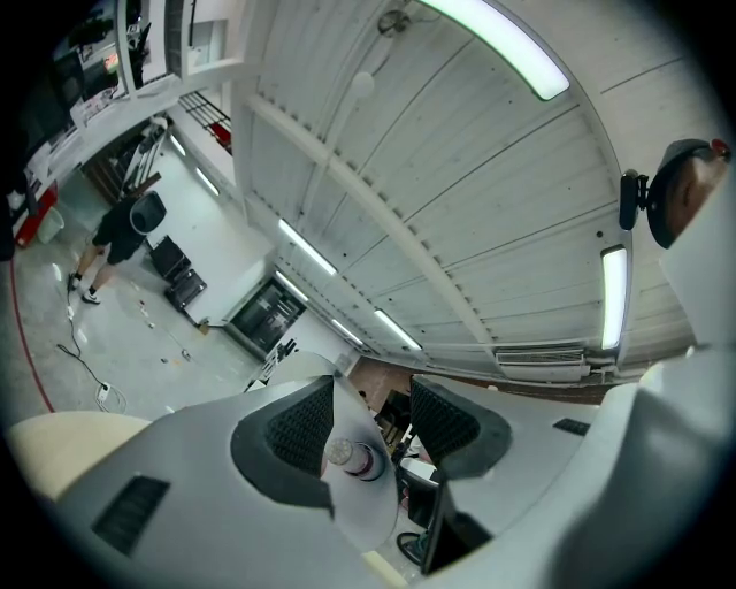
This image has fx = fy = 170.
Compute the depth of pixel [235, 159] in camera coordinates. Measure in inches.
82.1 inches
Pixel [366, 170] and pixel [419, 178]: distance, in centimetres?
57.5 centimetres
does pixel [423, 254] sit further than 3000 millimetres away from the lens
no
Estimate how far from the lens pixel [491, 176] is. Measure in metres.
1.039 metres
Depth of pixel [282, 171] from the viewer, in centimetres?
219.8 centimetres
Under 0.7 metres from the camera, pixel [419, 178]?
no
